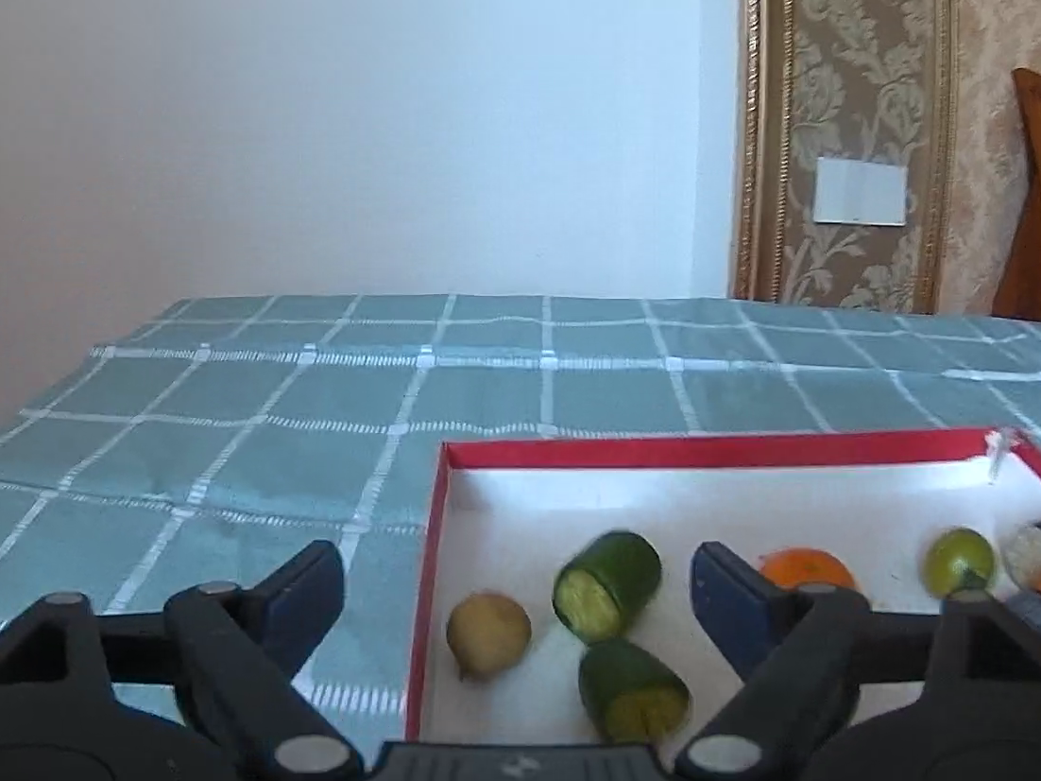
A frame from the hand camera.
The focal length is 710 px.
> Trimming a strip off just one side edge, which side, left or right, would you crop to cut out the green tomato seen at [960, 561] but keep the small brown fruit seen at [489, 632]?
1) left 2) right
2
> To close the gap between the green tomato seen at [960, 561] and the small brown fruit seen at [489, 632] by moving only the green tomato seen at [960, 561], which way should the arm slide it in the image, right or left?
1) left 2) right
1
